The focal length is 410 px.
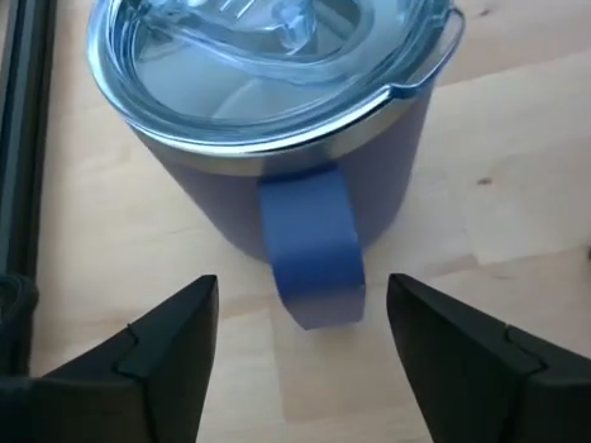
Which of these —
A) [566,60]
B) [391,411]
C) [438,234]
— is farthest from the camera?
[566,60]

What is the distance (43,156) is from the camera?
224 mm

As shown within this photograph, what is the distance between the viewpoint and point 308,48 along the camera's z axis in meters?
0.110

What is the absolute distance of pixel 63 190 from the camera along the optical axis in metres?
0.216

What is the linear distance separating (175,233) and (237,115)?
11.2 cm

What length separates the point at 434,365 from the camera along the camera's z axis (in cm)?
8.4

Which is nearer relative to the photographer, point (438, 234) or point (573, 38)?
point (438, 234)

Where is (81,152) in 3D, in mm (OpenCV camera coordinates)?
(-121, -39, 224)

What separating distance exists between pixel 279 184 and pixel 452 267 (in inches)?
4.39

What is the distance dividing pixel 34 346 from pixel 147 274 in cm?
6.4

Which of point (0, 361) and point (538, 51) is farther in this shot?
point (538, 51)

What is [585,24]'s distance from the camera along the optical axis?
8.52 inches

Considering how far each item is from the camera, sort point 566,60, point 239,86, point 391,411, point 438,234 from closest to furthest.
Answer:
point 239,86 → point 391,411 → point 438,234 → point 566,60

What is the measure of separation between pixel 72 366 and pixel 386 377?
13.8cm

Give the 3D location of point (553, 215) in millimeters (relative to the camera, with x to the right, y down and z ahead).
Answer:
(113, -2, 186)

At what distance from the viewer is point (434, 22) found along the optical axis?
102mm

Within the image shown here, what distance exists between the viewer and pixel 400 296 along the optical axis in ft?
0.327

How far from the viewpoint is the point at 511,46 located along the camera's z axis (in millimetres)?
217

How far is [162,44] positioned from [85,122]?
146mm

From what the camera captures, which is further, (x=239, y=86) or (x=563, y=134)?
(x=563, y=134)

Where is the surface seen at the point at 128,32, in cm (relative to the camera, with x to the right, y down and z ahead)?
(-4.7, -5.4, 11.3)

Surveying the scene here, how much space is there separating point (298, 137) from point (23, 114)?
0.652 ft

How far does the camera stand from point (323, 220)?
0.100 m
